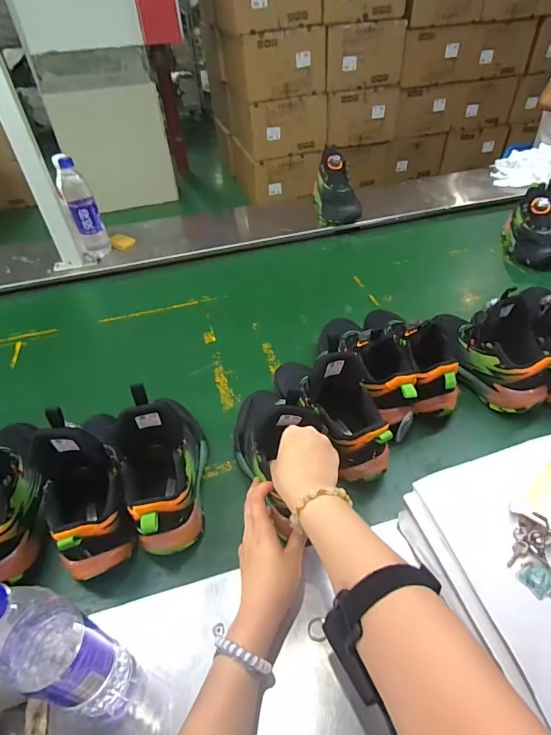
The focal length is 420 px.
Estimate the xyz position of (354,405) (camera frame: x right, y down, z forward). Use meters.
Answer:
(0.117, 0.057, 0.616)

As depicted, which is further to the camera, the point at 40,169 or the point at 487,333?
the point at 40,169

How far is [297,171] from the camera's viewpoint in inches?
104.66

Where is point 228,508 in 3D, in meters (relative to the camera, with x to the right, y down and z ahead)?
(-0.062, 0.185, 0.546)

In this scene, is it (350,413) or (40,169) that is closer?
(350,413)

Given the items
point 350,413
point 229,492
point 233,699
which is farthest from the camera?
point 350,413

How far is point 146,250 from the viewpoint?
1093 mm

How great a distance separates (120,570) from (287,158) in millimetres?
2654

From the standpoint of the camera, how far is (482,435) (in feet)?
2.175

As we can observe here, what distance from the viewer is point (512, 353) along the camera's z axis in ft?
2.077

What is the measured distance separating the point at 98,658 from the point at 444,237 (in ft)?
3.631

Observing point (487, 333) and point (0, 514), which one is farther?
point (487, 333)

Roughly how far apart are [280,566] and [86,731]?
0.225 metres

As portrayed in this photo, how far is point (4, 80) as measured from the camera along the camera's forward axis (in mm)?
793

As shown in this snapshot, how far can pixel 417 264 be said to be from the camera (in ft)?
3.326

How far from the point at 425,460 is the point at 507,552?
0.600ft

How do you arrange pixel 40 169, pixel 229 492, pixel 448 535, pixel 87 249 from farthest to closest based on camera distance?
pixel 87 249 → pixel 40 169 → pixel 229 492 → pixel 448 535

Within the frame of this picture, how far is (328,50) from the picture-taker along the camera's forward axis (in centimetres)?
236.9

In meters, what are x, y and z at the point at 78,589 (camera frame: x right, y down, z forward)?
(-0.230, 0.260, 0.485)

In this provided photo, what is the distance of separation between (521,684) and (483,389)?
41.6 centimetres

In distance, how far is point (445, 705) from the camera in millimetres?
225

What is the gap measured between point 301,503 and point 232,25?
2721 mm

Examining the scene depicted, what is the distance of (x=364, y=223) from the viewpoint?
1149 mm
